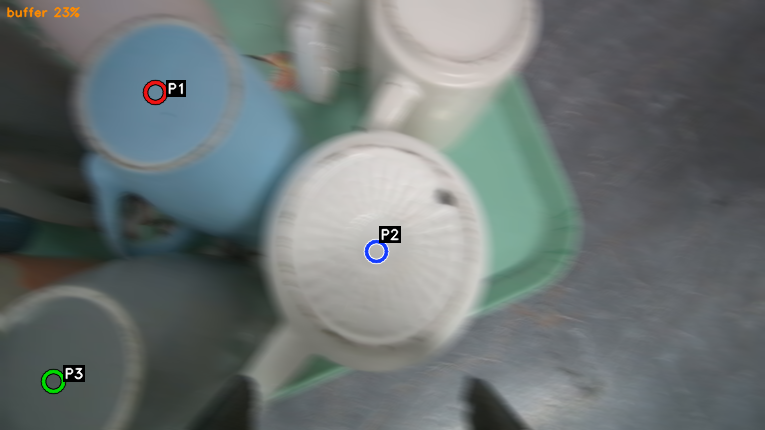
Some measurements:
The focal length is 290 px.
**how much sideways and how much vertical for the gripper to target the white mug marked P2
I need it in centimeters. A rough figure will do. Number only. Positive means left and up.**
(-1, 3)

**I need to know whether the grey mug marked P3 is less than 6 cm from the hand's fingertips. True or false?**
false

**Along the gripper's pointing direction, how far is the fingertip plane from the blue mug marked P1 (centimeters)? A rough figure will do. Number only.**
5

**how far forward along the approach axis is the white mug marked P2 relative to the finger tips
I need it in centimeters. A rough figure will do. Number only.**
3

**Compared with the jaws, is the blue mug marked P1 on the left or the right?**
left

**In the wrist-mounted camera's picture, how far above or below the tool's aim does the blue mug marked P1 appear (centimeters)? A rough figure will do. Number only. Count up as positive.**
8

